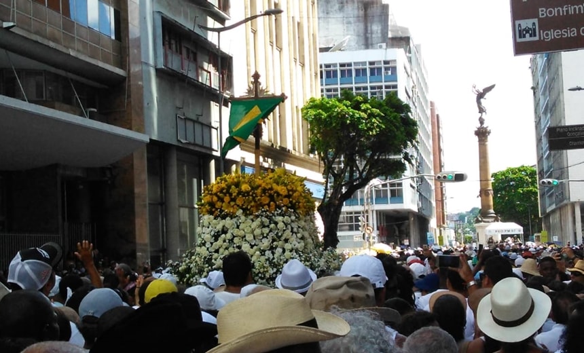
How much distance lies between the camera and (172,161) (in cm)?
2914

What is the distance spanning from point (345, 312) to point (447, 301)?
209cm

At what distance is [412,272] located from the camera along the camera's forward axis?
1234cm

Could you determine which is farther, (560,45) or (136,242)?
(136,242)

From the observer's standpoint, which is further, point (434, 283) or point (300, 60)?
point (300, 60)

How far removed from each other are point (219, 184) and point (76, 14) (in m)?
14.2

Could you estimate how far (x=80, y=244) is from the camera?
856cm

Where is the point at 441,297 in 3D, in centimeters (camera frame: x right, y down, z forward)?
(111, 90, 625)

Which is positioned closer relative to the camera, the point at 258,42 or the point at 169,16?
the point at 169,16

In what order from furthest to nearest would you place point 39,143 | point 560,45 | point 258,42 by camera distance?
1. point 258,42
2. point 39,143
3. point 560,45

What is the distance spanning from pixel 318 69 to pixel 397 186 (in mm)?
30065

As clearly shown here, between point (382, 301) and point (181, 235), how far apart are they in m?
23.5

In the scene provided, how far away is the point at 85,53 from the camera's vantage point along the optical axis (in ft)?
77.6

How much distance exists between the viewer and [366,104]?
4075cm

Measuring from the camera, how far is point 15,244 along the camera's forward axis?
20.4 metres

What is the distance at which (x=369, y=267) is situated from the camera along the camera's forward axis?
7301mm

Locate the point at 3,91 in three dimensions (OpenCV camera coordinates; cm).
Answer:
(-761, -223, 2214)

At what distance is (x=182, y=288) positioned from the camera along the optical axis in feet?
26.5

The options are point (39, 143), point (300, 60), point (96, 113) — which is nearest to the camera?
point (39, 143)

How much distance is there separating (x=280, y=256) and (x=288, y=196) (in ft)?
2.73

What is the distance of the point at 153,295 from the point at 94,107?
20.0m

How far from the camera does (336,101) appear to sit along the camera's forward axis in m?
41.2

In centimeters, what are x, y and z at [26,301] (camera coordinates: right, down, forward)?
(-145, 68, 459)
